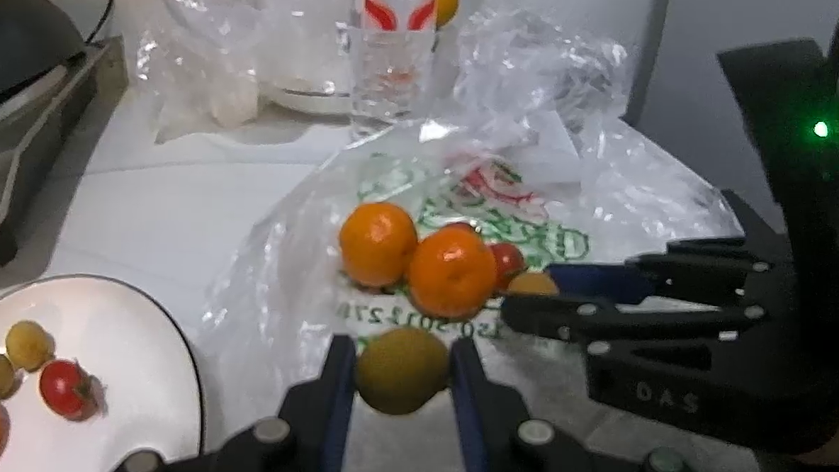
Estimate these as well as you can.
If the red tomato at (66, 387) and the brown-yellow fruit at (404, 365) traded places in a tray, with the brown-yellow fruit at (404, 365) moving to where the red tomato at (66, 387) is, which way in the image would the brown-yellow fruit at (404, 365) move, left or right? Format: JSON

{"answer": "left"}

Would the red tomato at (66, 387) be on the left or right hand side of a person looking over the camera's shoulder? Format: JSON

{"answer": "left"}

